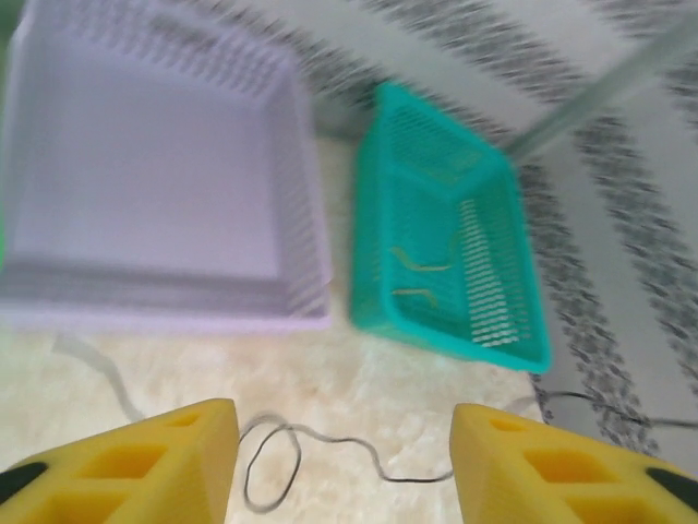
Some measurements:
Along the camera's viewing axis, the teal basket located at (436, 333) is 415 millimeters out.
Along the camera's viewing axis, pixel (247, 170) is 496 millimeters out.
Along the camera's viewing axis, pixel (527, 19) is 531 millimeters out.
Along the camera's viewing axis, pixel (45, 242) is 346 millimeters out.
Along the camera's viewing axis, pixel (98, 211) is 381 millimeters out.
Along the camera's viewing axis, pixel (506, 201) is 639 millimeters out.
